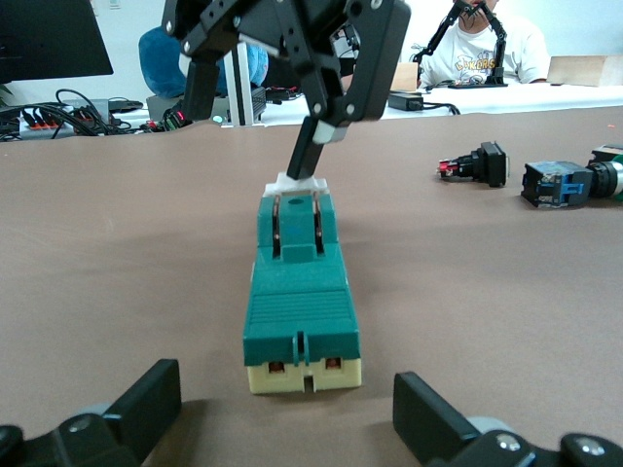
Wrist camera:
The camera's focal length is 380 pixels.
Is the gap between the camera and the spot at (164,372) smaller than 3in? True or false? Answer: false
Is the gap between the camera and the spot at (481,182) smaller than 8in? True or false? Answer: false
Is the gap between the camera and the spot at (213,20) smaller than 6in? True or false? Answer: false
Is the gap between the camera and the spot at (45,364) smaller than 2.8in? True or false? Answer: false
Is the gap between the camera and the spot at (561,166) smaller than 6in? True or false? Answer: false
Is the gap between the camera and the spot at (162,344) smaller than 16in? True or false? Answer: true
